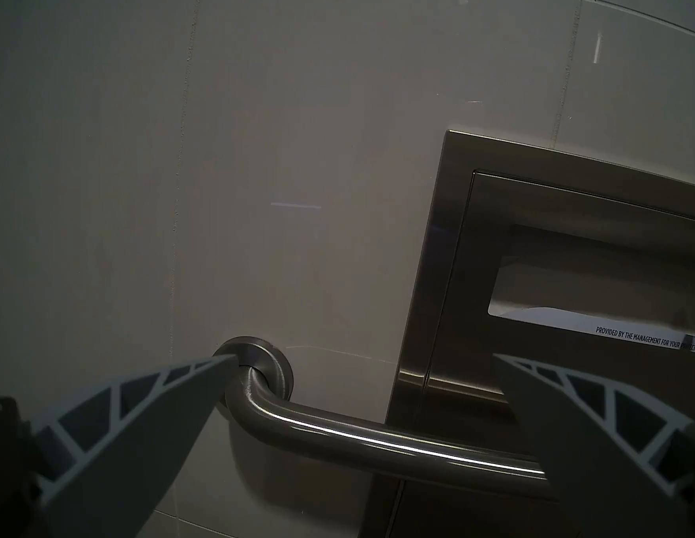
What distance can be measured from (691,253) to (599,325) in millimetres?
99

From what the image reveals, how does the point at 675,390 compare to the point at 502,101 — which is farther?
the point at 675,390

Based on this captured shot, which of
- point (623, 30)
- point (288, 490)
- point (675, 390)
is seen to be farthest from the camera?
point (288, 490)

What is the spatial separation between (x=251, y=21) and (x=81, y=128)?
0.650ft

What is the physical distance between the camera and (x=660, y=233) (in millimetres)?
277

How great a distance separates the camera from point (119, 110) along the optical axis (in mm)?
332

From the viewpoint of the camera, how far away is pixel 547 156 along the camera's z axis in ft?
0.914

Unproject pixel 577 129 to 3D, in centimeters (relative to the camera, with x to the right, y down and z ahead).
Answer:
(17.9, -10.8, 27.5)

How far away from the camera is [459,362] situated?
1.090 feet

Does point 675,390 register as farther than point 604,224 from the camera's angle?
Yes

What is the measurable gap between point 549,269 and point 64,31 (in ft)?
1.663

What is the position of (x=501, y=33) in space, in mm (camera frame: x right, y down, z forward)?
(118, -180, 267)

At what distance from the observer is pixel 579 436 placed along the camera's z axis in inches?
2.87

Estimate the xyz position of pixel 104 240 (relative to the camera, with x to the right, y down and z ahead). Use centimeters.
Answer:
(-24.3, -2.7, 36.8)

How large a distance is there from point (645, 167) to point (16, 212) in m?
0.617

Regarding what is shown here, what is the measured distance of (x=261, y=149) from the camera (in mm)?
320

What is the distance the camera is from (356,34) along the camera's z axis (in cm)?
28.5

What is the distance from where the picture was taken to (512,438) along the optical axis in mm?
342

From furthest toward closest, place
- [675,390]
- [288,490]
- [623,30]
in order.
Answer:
1. [288,490]
2. [675,390]
3. [623,30]

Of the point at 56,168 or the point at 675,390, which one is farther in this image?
the point at 56,168

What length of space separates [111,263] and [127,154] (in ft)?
0.363

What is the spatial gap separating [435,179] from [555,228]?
104 mm

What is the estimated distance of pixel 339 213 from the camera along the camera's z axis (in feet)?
1.059
